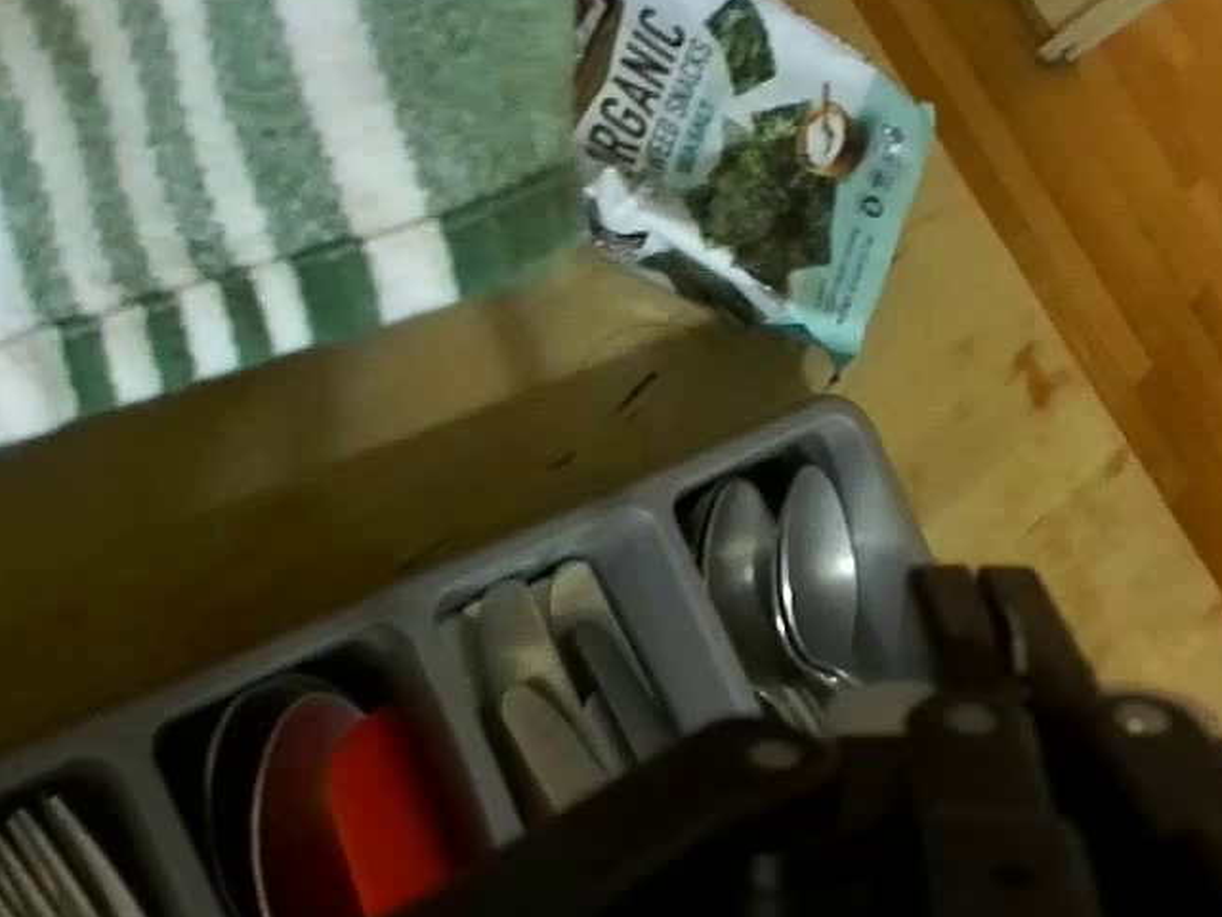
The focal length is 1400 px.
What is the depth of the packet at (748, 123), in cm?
39.5
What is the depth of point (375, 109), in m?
0.204
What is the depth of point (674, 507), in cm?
35.1
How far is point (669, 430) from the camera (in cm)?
38.7
